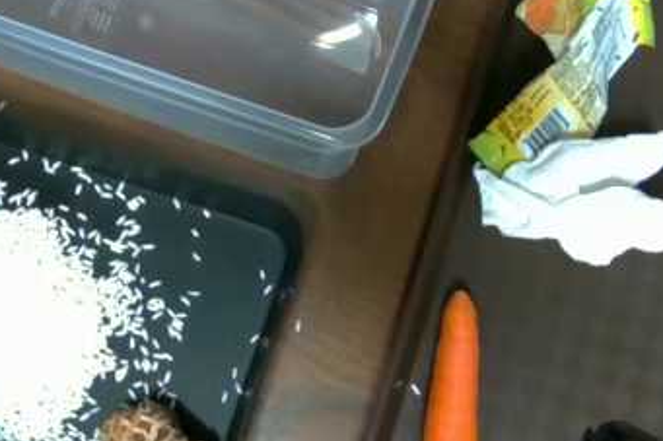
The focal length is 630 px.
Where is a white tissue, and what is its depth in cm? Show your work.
Position in the image: (566, 199)
Endpoints: (596, 140), (623, 249)
Size in the image = √((623 − 596)² + (249 − 140)²) = 112 px
Actual size ≈ 5.8 cm
Distance from the camera = focal length × actual size / size in the image = 630 × 5.8 / 112 = 32.6 cm
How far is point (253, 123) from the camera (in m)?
0.281
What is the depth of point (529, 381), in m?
0.336
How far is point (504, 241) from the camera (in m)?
0.351
